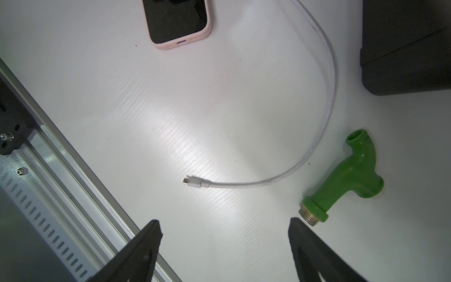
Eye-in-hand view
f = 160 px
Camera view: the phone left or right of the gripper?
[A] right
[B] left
[B] left
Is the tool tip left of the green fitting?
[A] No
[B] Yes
[B] Yes
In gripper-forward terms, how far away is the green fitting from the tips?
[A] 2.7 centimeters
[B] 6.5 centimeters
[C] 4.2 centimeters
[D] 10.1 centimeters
[B] 6.5 centimeters
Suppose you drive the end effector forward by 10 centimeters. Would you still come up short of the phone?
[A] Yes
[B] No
[A] Yes
